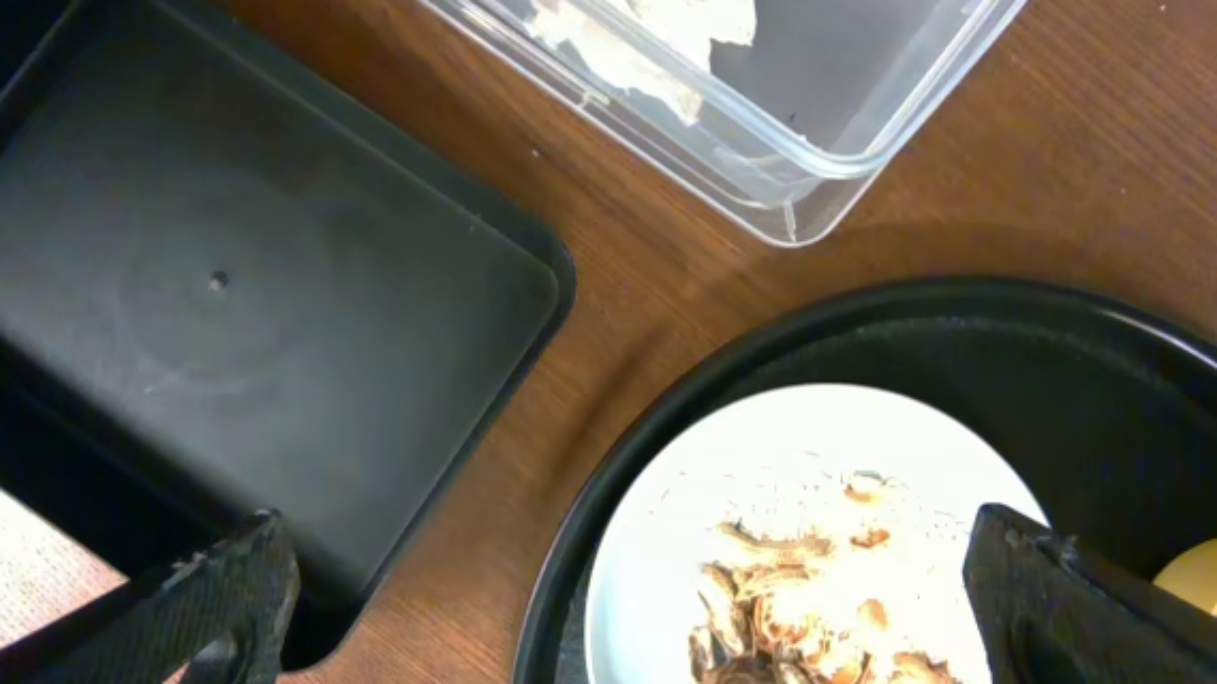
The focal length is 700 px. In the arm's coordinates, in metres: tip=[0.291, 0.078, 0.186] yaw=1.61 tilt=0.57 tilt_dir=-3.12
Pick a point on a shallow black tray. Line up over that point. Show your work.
Shallow black tray: pixel (206, 300)
Spot straight below the gripper: (630, 438)
Error right in the image ≈ -0.178 m
Error up in the image ≈ 0.053 m
Image right, in the arm's axes = (cos(yaw), sin(yaw)) = (cos(1.61), sin(1.61)) = (-0.039, 0.999)
Image up, in the arm's axes = (-sin(yaw), cos(yaw)) = (-0.999, -0.039)
Move = error right × image right + error up × image up = -0.178 × (-0.039, 0.999) + 0.053 × (-0.999, -0.039) = (-0.046, -0.180) m
Target = tip + move = (0.291, 0.078) + (-0.046, -0.180) = (0.245, -0.102) m
Length of the move = √((-0.046)² + (-0.180)²) = 0.186 m
Lined up already (within 0.02 m)? 0.186 ≥ 0.02, so no
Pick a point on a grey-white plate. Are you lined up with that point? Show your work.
Grey-white plate: pixel (809, 473)
Spot straight below the gripper: (630, 438)
Error right in the image ≈ 0.072 m
Error up in the image ≈ -0.015 m
Image right, in the arm's axes = (cos(yaw), sin(yaw)) = (cos(1.61), sin(1.61)) = (-0.039, 0.999)
Image up, in the arm's axes = (-sin(yaw), cos(yaw)) = (-0.999, -0.039)
Move = error right × image right + error up × image up = 0.072 × (-0.039, 0.999) + (-0.015) × (-0.999, -0.039) = (0.012, 0.073) m
Target = tip + move = (0.291, 0.078) + (0.012, 0.073) = (0.303, 0.151) m
Length of the move = √(0.012² + 0.073²) = 0.074 m
Lined up (within 0.02 m)? 0.074 ≥ 0.02, so no
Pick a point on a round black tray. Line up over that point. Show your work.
Round black tray: pixel (1149, 362)
Spot straight below the gripper: (630, 438)
Error right in the image ≈ 0.214 m
Error up in the image ≈ 0.032 m
Image right, in the arm's axes = (cos(yaw), sin(yaw)) = (cos(1.61), sin(1.61)) = (-0.039, 0.999)
Image up, in the arm's axes = (-sin(yaw), cos(yaw)) = (-0.999, -0.039)
Move = error right × image right + error up × image up = 0.214 × (-0.039, 0.999) + 0.032 × (-0.999, -0.039) = (-0.040, 0.213) m
Target = tip + move = (0.291, 0.078) + (-0.040, 0.213) = (0.251, 0.291) m
Length of the move = √((-0.040)² + 0.213²) = 0.217 m
Lined up already (within 0.02 m)? 0.217 ≥ 0.02, so no
